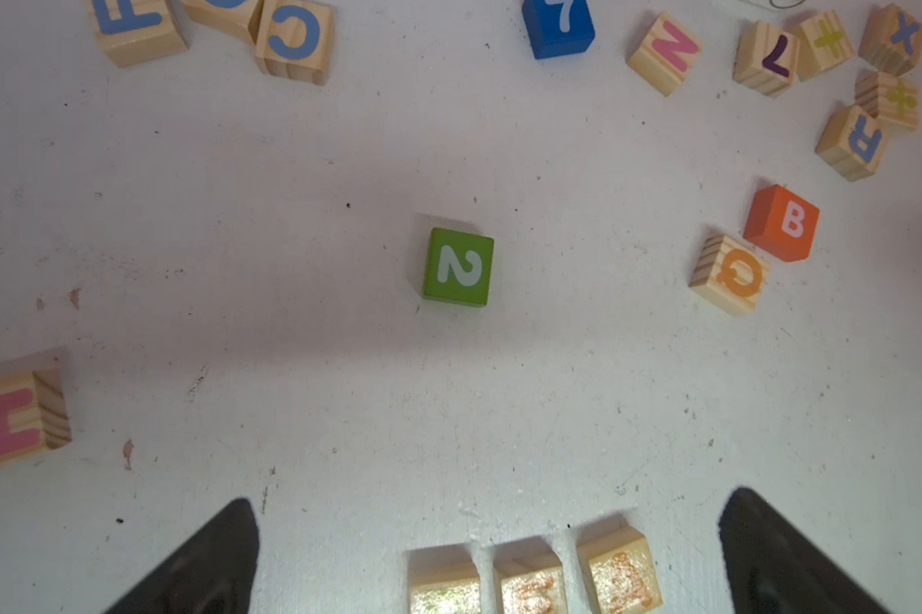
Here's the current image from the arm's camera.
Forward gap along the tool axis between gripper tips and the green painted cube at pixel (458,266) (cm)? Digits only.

12.0

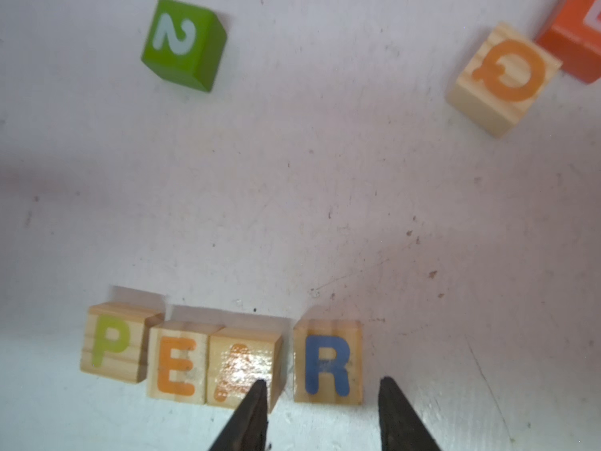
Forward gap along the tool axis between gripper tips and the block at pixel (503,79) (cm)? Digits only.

6.6

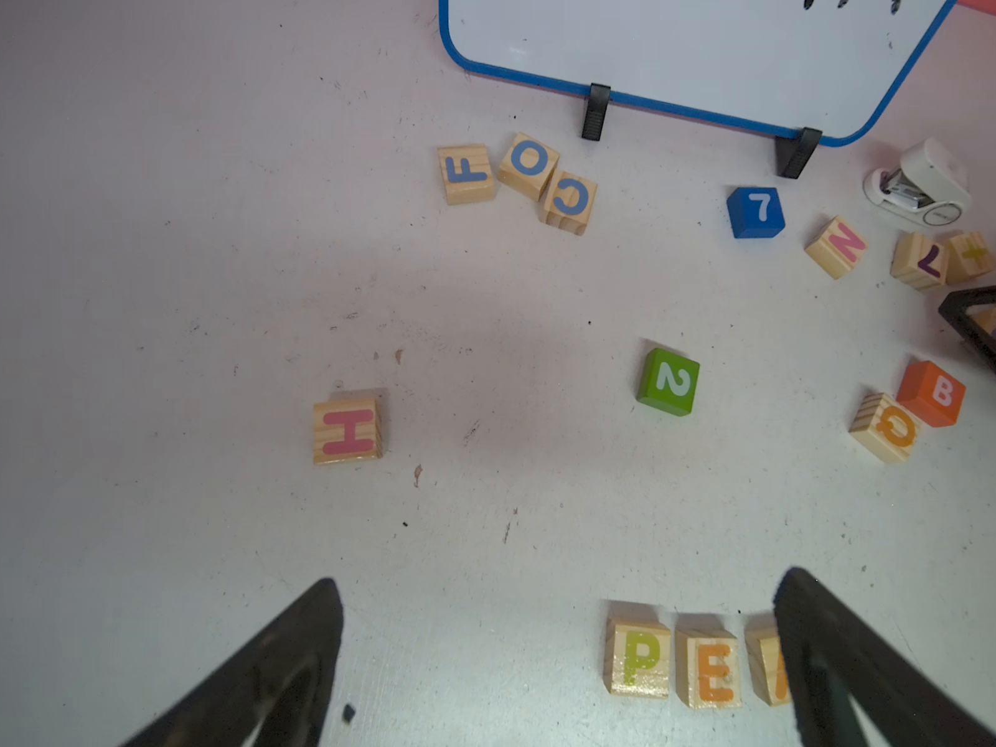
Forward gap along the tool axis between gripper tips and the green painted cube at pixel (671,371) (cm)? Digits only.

15.5

